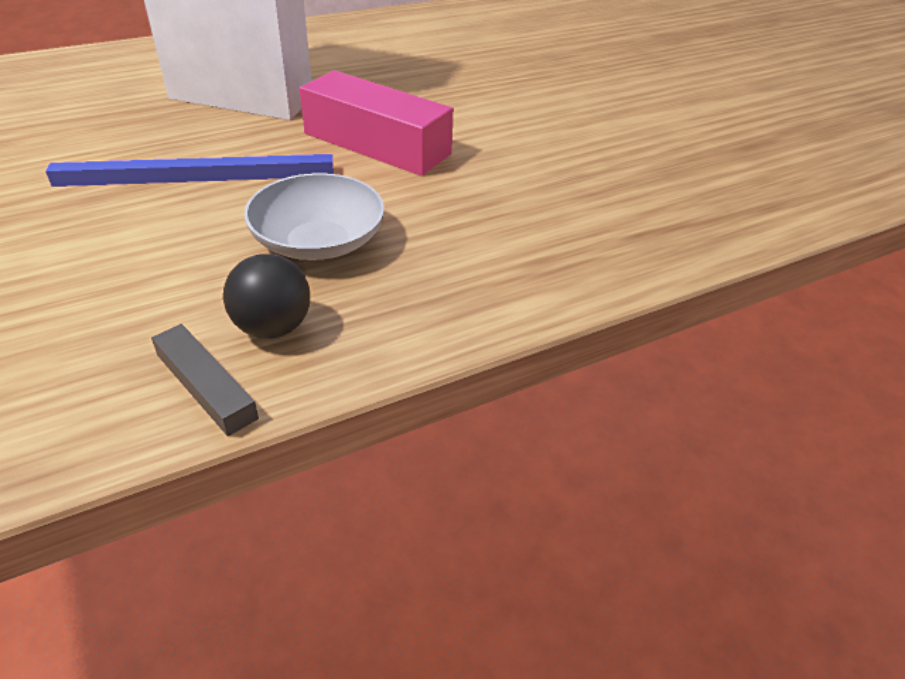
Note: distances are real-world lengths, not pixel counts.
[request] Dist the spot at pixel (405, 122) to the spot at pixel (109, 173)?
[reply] Approximately 7.7 inches.
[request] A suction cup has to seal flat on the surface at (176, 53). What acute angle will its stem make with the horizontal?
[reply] Approximately 0 deg.
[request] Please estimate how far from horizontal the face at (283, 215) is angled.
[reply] Approximately 32 deg.
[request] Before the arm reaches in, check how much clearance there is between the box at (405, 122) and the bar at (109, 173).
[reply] Approximately 1.1 inches.
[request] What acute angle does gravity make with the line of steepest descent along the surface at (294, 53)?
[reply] Approximately 0 deg.
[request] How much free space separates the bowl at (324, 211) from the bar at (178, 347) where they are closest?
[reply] Approximately 2.7 inches.
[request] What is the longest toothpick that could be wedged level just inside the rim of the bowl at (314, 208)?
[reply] Approximately 3.0 inches.
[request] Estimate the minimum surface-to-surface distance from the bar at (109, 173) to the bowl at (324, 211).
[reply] Approximately 1.4 inches.
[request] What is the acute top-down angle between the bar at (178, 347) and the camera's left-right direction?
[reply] Approximately 47 deg.
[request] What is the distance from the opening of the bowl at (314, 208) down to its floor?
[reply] Approximately 0.8 inches.
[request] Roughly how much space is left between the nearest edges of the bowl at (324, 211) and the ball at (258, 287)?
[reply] Approximately 0.8 inches.
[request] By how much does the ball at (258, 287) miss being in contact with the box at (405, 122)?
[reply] Approximately 6.1 inches.
